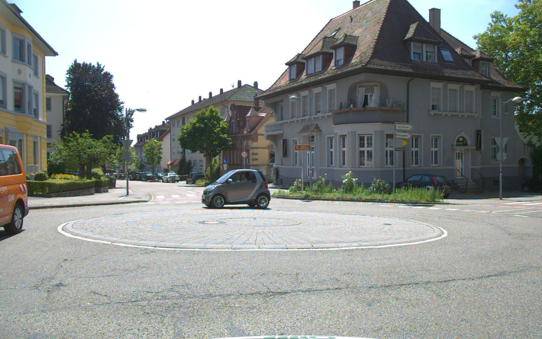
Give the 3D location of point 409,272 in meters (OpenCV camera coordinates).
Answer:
(1.89, 1.42, 6.45)

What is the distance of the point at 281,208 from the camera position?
18605 mm

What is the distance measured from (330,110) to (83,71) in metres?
33.2

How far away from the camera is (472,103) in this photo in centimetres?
3646

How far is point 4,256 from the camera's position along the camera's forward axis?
25.1 feet

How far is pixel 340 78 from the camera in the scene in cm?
3376

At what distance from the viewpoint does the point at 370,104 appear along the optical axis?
33.4m

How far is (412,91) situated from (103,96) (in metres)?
34.9

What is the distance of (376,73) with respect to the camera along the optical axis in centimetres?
3175

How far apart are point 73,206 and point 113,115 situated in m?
37.3

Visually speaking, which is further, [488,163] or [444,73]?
[488,163]

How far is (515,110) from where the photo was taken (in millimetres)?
44213

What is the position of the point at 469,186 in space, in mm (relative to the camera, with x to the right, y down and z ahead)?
(15014, 1435, 35225)

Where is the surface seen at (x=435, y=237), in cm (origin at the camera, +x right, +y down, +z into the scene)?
(354, 149, 1009)

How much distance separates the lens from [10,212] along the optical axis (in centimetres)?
961

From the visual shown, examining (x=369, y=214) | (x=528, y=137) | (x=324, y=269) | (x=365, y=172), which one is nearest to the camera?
(x=324, y=269)

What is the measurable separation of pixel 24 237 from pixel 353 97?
2687cm

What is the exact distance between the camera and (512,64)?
141 feet

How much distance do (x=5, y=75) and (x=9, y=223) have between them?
25358mm

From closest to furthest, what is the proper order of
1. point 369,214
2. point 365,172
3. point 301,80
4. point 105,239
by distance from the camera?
point 105,239 < point 369,214 < point 365,172 < point 301,80

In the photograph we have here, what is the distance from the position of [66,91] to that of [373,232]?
5040 centimetres

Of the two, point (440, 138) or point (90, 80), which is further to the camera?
point (90, 80)

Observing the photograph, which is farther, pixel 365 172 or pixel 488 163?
pixel 488 163
